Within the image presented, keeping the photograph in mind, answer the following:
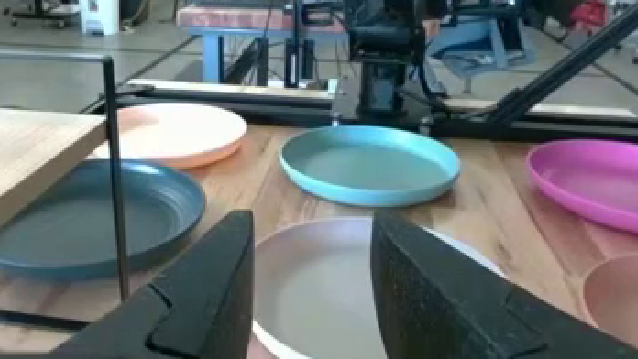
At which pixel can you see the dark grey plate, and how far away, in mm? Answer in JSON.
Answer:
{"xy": [88, 220], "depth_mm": 513}

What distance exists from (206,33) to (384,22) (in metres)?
1.19

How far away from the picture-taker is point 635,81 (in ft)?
12.84

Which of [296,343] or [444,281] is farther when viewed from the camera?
[296,343]

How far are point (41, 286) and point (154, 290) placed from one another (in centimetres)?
39.8

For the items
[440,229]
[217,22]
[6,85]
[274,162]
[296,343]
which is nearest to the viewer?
[296,343]

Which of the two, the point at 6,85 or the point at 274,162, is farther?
the point at 6,85

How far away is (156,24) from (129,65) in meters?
1.48

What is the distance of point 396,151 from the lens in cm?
69.5

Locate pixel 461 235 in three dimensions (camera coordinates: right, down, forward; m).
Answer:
(0.120, 0.047, 0.525)

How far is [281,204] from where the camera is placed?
0.56 m

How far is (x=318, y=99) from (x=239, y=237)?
732 millimetres

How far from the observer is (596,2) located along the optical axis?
14.640 feet

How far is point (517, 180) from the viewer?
643 mm

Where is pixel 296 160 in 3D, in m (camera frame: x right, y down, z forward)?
(-0.026, -0.022, 0.649)

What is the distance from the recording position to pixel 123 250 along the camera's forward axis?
0.38m

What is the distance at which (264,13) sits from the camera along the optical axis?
1745mm

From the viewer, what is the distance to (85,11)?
17.839ft
